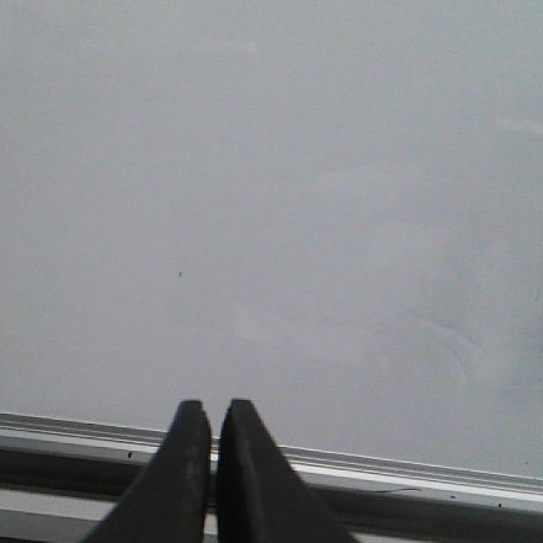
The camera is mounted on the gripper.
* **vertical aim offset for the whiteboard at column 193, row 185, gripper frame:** 1.4 cm up
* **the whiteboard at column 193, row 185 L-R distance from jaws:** 0.8 cm to the left
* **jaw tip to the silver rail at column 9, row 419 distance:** 21.8 cm
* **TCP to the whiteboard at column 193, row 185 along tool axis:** 16.3 cm
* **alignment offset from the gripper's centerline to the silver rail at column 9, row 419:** 10.1 cm to the left, 10.3 cm down
